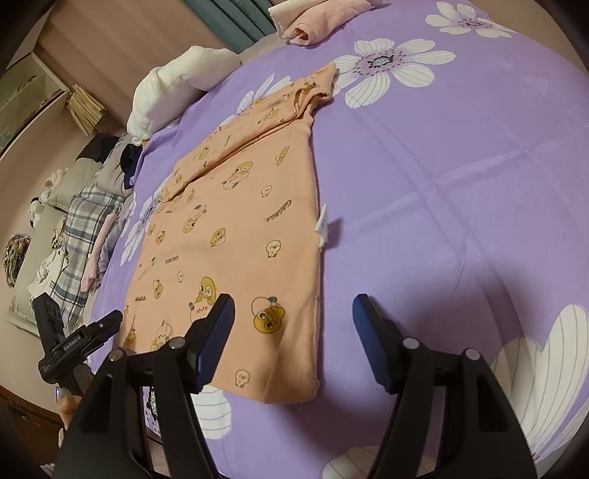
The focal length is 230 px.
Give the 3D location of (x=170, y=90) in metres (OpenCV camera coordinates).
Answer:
(-0.370, -0.444, 0.481)

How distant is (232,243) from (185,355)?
0.137m

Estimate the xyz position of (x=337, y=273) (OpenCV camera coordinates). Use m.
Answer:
(0.026, 0.020, 0.136)

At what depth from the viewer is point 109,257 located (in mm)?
566

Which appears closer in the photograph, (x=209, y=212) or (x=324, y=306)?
(x=324, y=306)

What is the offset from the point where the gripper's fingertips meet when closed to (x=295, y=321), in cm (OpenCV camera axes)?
(-0.1, 1.2, 0.1)

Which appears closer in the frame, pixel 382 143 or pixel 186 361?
pixel 186 361

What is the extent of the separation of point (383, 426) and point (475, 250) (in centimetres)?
10.3

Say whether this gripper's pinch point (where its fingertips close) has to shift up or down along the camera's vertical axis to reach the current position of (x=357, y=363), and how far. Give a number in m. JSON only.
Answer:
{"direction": "down", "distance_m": 0.027}

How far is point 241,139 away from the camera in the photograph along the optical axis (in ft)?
1.021

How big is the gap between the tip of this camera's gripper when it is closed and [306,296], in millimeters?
8

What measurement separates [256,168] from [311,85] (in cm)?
14.5

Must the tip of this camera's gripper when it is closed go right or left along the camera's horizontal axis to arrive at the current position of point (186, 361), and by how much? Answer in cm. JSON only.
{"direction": "left", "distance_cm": 4.1}

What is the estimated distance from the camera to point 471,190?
10.7 cm

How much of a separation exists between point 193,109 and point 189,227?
503 millimetres

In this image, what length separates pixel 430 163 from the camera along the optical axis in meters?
0.133

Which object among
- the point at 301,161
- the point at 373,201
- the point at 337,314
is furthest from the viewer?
the point at 301,161

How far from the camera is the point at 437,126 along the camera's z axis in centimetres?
14.3

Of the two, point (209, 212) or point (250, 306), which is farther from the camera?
point (209, 212)

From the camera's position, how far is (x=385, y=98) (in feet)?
0.645

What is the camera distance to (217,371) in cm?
14.0

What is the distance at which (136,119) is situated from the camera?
54.9cm

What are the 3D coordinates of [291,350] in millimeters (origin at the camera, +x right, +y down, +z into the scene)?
(-3, 64, 122)

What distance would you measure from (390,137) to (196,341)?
195mm

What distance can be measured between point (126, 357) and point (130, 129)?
982 mm

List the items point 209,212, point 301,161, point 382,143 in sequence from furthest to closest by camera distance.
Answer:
point 209,212, point 301,161, point 382,143

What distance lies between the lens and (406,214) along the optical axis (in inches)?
5.02
